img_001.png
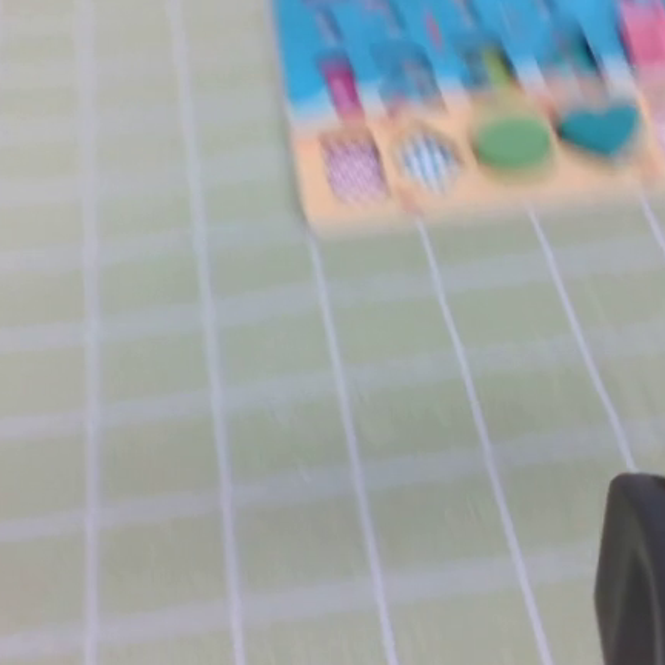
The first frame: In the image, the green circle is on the right.
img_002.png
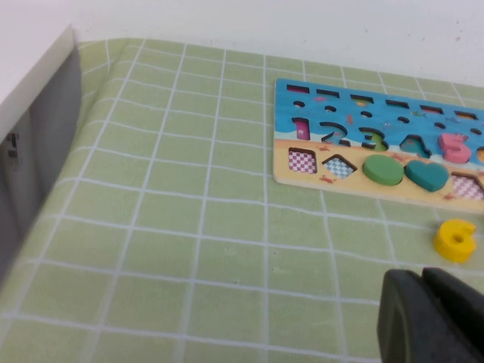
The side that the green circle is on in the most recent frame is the right.
